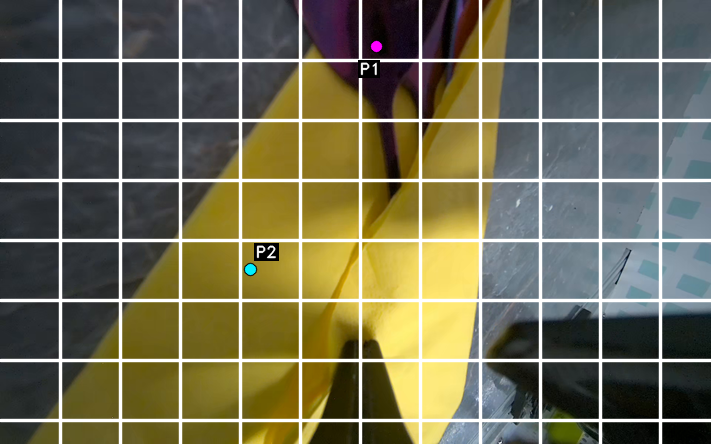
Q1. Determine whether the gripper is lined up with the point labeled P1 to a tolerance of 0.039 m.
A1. No.

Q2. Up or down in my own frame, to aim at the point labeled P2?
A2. Move up in the image.

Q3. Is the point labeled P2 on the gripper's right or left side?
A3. Should be left.

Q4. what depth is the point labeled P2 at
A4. It's 0.062 m away.

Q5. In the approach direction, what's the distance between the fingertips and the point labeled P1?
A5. About 0.011 m.

